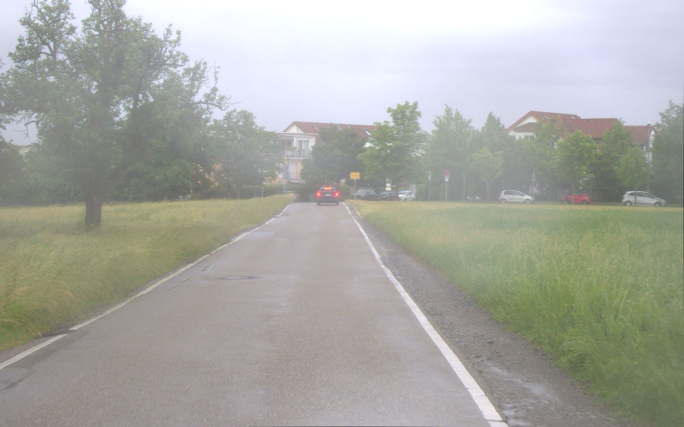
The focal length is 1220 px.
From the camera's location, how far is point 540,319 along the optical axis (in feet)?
44.9

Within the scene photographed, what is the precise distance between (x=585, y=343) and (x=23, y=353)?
18.7 feet

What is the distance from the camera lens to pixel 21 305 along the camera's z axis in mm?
15244

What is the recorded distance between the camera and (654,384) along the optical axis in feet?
28.2

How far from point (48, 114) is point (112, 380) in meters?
35.3

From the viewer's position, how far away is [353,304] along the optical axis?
1703cm

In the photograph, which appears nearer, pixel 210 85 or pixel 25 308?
pixel 25 308

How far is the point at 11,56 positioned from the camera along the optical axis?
41.1m

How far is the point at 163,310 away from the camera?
1644cm

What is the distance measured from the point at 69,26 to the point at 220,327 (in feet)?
94.6

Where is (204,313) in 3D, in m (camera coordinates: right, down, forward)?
(-1.76, 1.36, 15.94)

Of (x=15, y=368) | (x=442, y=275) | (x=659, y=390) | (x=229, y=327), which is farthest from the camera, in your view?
(x=442, y=275)

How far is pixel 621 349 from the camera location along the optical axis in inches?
403

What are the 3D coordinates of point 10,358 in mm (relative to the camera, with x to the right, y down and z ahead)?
(-3230, 1460, 11985)

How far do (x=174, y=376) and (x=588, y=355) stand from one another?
3596 mm

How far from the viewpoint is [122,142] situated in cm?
3920

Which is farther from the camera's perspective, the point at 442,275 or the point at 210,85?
the point at 210,85

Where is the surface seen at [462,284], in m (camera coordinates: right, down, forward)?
(2.10, 1.27, 20.79)

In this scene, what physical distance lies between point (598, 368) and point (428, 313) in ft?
18.4

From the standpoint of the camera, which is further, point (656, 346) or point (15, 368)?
point (15, 368)

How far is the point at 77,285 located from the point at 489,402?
797cm

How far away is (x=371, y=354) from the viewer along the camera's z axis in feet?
38.9

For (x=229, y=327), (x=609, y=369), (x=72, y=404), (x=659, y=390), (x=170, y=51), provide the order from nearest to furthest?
(x=659, y=390), (x=72, y=404), (x=609, y=369), (x=229, y=327), (x=170, y=51)
